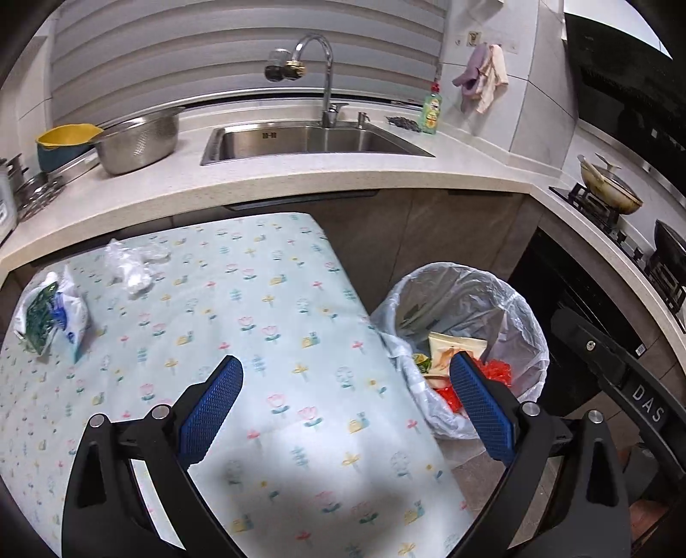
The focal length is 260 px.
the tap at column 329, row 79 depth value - 670 millimeters
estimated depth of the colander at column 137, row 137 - 383 millimeters
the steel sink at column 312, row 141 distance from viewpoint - 831 millimeters
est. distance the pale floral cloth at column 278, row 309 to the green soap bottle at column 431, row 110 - 982 millimeters
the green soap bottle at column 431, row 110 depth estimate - 843 millimeters
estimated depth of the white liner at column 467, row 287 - 390 millimeters
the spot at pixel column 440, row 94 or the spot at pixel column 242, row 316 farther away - the spot at pixel column 440, row 94
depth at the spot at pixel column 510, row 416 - 63 millimeters
